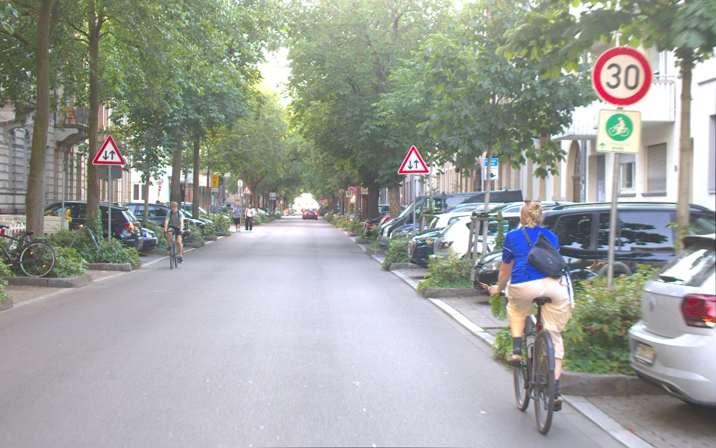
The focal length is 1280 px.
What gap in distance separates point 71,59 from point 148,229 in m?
7.95

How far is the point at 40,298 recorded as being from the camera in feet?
70.2

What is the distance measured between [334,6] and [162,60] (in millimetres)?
9778

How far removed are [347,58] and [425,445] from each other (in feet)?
119

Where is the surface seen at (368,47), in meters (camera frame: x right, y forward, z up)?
(0.43, 43.83, 5.86)

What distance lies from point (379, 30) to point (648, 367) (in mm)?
38030

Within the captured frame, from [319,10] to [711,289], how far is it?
38.0 metres

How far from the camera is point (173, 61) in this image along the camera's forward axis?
29.9 m

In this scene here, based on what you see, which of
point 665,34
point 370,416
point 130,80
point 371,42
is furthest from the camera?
point 371,42

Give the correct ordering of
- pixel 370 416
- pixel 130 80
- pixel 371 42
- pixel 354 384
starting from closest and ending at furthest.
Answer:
pixel 370 416
pixel 354 384
pixel 130 80
pixel 371 42

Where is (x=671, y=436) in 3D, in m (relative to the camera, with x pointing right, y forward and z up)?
(2.26, 9.16, -1.54)

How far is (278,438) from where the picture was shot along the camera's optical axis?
883 centimetres

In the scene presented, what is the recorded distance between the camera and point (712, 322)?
8.73m

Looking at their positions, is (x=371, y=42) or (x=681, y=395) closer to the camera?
(x=681, y=395)

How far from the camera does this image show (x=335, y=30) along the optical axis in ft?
147

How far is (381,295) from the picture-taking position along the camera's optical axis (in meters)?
23.7

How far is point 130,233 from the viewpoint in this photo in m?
35.5

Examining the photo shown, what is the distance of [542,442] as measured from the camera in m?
8.91

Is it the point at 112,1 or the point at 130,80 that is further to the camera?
the point at 130,80

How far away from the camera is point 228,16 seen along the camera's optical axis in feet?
81.7

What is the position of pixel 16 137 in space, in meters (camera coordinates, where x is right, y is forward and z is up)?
(-12.10, 45.54, 2.89)

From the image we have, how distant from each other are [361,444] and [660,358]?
230 cm

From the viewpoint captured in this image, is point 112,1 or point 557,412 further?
point 112,1
